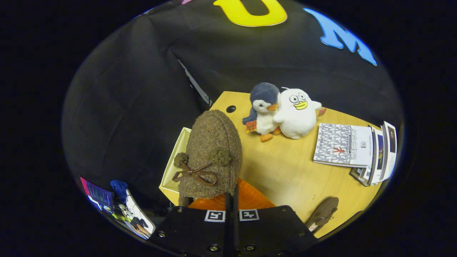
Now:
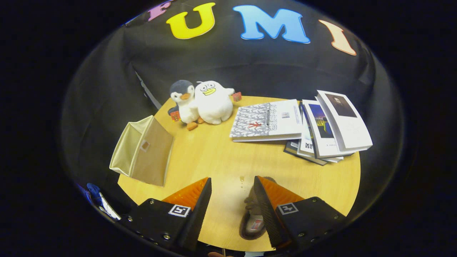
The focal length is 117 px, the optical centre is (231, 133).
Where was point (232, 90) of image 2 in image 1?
[319, 104]
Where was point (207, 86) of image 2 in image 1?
[298, 97]
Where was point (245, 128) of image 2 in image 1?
[329, 152]
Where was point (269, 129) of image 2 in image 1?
[351, 157]
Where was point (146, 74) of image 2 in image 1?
[192, 63]
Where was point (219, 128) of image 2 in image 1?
[298, 144]
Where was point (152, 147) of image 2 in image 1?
hidden
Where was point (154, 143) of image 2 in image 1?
hidden
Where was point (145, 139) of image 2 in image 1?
hidden
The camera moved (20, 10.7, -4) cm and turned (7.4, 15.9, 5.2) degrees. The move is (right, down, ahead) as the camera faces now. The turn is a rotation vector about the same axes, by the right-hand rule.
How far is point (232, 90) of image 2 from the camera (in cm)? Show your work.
Same point in image 1: (319, 104)
Lens distortion: too large to triangulate
Estimated depth ≈ 45.9 cm
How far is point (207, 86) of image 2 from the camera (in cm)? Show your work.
Same point in image 1: (298, 97)
Lens distortion: too large to triangulate
Estimated depth ≈ 42.2 cm
